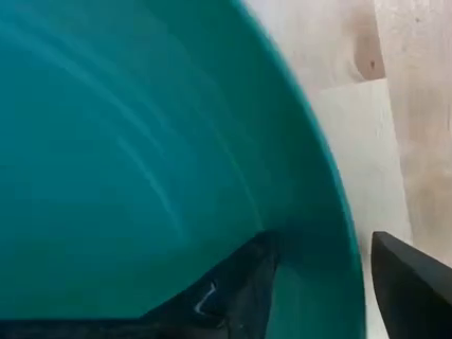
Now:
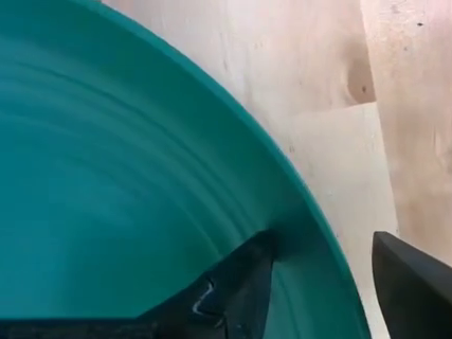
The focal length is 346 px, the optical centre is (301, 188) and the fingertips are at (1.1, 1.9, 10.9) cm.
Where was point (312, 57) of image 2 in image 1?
[316, 27]
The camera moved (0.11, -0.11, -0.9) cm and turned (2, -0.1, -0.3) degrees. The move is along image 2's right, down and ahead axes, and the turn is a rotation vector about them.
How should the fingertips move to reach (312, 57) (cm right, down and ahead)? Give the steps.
In image 1: (316, 27)
Lens distortion: small
Without the rotation = (316, 27) rotated by (-2, 0.1, 0.3) degrees = (317, 42)
Parallax in y = 42 - 57 = -15 px
Pixels from centre = 42 - 188 = -146 px
Depth = (focal length * move down - pixels from centre * move ahead) / parallax = (346 * (-0.11) - (-146) * (-0.9)) / (-15) = (-38.06 - 131.4) / (-15) = -169.46 / (-15) = 11.3 cm
Right of the camera = (x - centre x) * depth / focal length = (312 - 301) * 11.3 / 346 = 0.4 cm
Down from the camera = (y - centre y) * depth / focal length = (57 - 188) * 11.3 / 346 = -4.3 cm
From the fingertips = (right, down, depth) - fingertips = (0.4, -4.3, 11.3) - (1.1, 1.9, 10.9) = (-0.7, -6.2, 0.4) cm
Between the fingers? no
